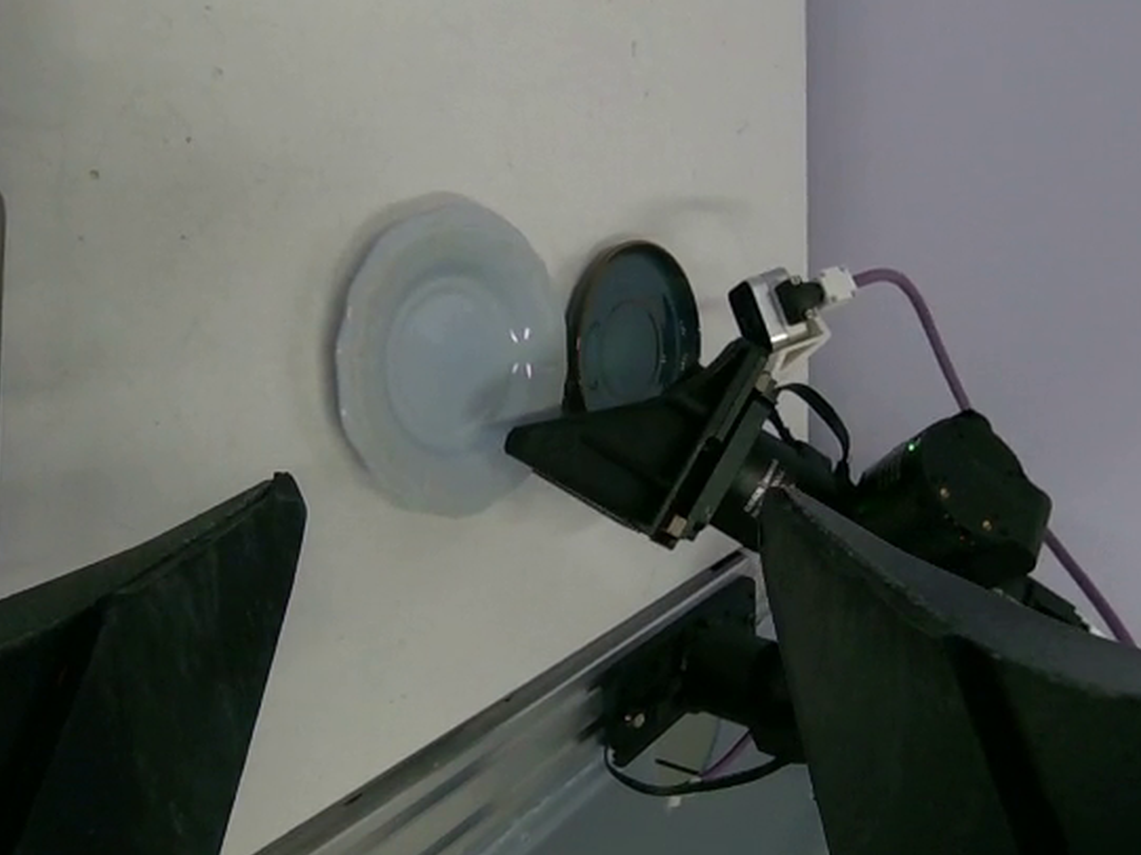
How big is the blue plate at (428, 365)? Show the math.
Real span ≈ 15.7 cm
Edge pixels: (448, 199), (448, 514)
Apparent span = 514 − 199 = 315 px
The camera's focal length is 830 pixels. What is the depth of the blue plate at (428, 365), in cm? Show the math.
Distance from the camera = focal length × real span ÷ apparent span = 830 × 15.7 ÷ 315 = 41.4 cm
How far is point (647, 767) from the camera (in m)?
0.584
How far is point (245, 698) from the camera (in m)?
0.125
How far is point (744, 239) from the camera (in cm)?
64.4
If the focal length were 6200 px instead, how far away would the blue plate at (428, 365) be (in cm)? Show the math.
Distance from the camera = focal length × real span ÷ apparent span = 6200 × 15.7 ÷ 315 = 309.0 cm
